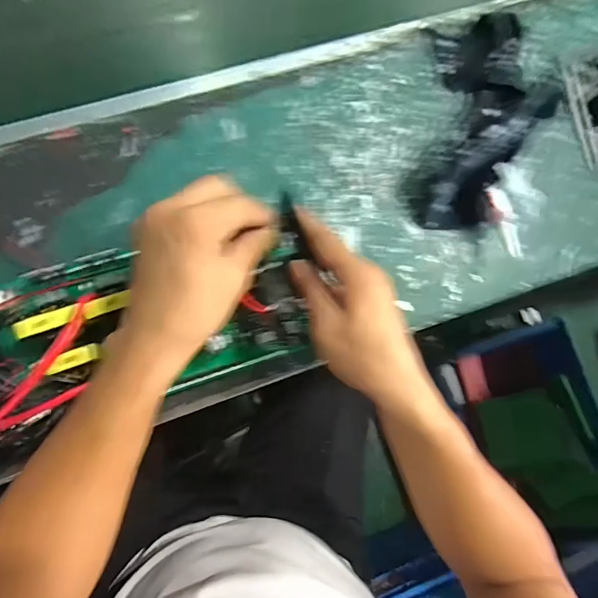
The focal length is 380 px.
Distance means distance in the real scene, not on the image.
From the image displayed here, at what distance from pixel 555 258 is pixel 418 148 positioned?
0.178m

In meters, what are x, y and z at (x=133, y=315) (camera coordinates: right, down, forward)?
(-0.104, 0.012, 0.240)

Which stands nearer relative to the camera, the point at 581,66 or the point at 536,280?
the point at 536,280

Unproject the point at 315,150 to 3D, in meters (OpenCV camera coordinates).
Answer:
(0.015, -0.137, 0.387)

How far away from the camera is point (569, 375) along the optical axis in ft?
2.915

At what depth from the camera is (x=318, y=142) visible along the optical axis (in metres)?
0.389

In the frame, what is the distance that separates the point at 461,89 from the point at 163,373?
0.396 metres

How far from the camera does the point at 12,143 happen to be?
0.352 m

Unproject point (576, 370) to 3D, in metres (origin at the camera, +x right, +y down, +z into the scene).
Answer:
(0.654, 0.174, 0.890)

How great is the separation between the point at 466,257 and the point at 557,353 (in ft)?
2.256

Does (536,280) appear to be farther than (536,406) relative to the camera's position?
No

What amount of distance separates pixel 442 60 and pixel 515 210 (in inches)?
6.48

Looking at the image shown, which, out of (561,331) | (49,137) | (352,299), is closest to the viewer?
(352,299)

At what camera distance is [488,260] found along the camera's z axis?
39.4 cm

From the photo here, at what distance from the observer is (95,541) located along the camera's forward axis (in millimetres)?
231

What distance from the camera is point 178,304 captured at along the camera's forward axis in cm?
23.5

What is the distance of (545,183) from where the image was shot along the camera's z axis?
41.2cm

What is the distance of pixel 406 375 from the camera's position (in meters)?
0.247

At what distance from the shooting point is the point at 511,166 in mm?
414

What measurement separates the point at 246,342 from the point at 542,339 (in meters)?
0.823

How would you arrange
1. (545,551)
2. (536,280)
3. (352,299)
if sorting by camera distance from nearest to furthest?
(352,299) → (545,551) → (536,280)

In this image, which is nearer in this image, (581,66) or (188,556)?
(188,556)

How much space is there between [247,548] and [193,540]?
75mm
